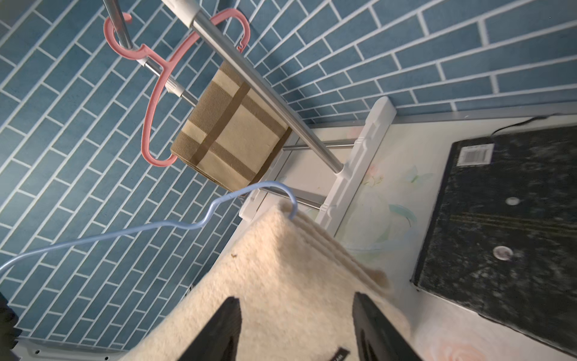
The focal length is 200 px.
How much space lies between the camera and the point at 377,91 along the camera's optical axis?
44.8 cm

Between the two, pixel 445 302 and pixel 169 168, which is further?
pixel 169 168

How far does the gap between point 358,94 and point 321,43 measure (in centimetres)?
13.9

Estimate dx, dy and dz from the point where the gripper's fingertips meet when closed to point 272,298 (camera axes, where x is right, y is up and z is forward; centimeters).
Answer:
(-1.6, -3.2, 6.7)

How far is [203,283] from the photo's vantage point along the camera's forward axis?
6.93 inches

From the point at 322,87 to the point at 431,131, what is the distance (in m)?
0.292

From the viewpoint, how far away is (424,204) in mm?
317

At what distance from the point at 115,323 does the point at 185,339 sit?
0.802m

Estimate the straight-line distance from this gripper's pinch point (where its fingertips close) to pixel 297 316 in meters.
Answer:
0.084

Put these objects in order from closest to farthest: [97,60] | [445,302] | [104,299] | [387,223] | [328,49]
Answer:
1. [445,302]
2. [387,223]
3. [328,49]
4. [97,60]
5. [104,299]

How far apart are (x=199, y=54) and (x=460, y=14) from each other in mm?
671

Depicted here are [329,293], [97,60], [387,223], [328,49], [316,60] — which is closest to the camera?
[329,293]

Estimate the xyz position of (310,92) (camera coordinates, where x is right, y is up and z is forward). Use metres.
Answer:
(0.056, 0.260, 0.601)

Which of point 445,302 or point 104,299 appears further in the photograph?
point 104,299

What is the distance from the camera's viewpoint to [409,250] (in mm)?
297

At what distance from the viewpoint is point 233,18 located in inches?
20.83

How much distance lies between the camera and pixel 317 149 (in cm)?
37.3

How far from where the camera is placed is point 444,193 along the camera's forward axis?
0.939 feet

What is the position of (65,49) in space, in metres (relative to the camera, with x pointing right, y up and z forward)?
(-0.571, 0.324, 0.513)

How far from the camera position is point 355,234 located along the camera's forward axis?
1.231 feet

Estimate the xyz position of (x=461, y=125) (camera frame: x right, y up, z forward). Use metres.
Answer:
(0.287, 0.097, 0.341)

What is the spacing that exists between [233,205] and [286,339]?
0.667m

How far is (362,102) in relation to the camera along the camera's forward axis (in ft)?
1.660

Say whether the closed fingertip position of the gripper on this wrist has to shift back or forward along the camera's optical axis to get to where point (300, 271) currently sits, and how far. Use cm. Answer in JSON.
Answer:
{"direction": "forward", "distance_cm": 6.1}

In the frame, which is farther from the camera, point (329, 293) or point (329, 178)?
point (329, 178)

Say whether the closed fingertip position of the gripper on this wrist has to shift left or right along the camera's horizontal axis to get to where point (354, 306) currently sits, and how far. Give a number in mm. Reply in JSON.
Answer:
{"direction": "right", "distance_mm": 28}

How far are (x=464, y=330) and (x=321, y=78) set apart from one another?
1.695 feet
